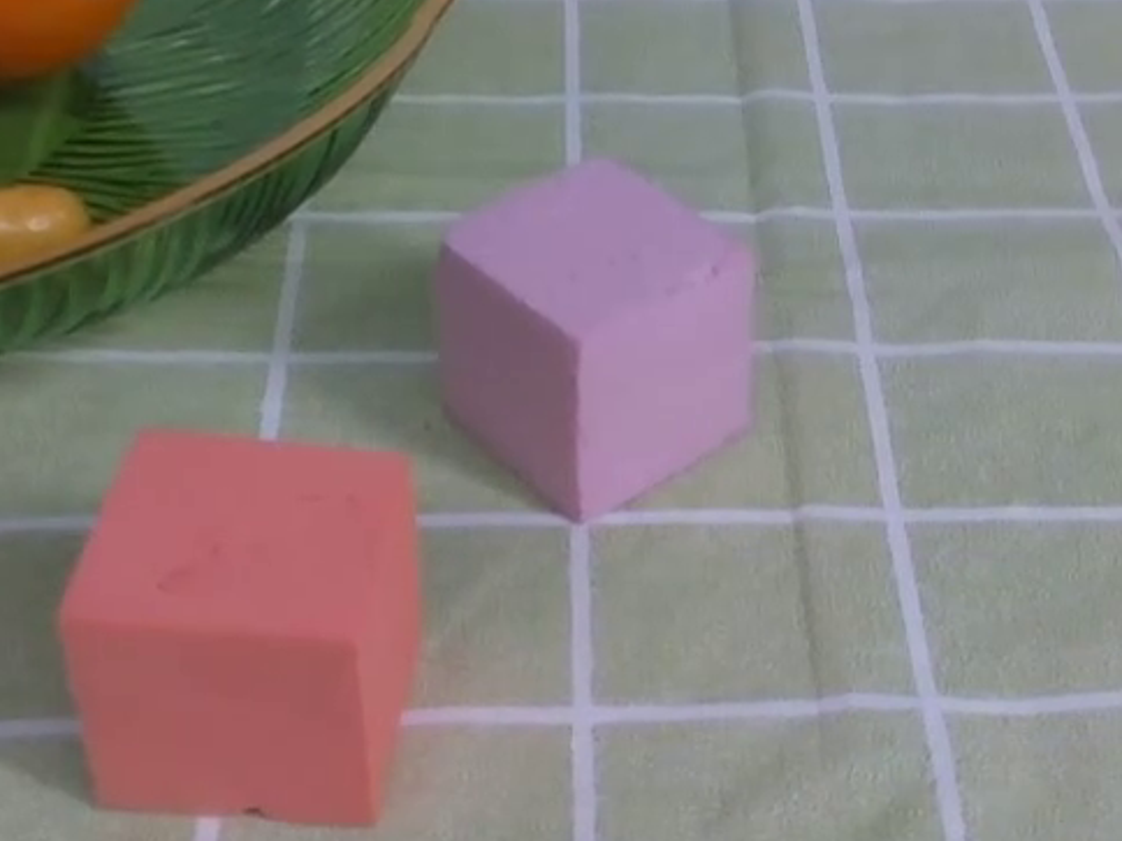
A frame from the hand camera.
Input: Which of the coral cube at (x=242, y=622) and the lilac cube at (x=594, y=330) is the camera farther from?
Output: the lilac cube
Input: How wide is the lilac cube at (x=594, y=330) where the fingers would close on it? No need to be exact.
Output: 5 centimeters
